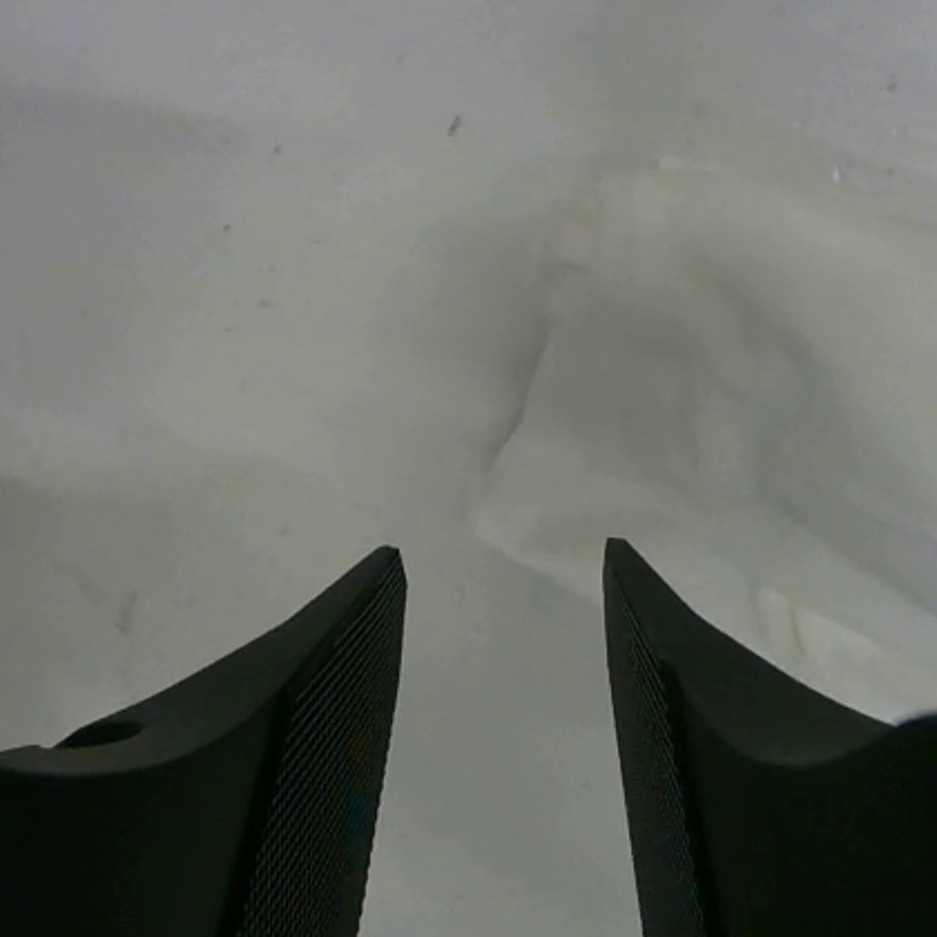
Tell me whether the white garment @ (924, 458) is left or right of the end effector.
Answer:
Right.
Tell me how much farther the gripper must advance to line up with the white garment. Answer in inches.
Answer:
1.5 inches.
